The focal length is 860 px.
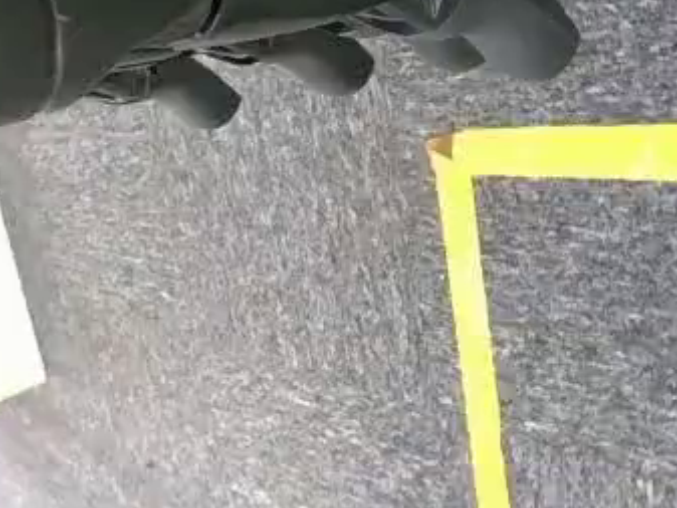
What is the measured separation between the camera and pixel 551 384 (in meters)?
0.716

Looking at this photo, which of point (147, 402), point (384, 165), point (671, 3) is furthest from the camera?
point (147, 402)

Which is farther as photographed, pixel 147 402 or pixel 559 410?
pixel 147 402

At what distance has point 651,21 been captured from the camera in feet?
1.851

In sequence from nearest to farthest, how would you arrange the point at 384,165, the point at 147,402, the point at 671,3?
the point at 671,3, the point at 384,165, the point at 147,402

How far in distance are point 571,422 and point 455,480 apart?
0.164 meters

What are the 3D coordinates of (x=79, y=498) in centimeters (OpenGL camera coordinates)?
(-46.3, -43.9, -151.6)

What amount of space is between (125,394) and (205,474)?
185 millimetres

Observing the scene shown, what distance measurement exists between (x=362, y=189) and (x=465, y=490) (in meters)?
0.307

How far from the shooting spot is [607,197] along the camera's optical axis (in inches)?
24.70

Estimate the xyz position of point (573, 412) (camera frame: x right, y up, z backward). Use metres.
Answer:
(0.193, -0.131, -0.710)

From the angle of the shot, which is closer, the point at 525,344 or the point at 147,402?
the point at 525,344

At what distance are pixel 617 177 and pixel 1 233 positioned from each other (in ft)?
3.597

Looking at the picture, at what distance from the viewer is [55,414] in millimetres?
1472

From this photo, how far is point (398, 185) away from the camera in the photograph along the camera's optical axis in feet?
2.508

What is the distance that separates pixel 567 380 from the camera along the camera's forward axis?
0.704 m

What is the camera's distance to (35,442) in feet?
5.168

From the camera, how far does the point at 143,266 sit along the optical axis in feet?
3.644

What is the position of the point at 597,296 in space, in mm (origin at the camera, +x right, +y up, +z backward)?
(197, -33, -659)

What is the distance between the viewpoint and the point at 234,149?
90.7cm

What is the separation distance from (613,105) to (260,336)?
0.511 m

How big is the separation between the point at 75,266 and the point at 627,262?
2.807 ft

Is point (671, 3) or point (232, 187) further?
point (232, 187)
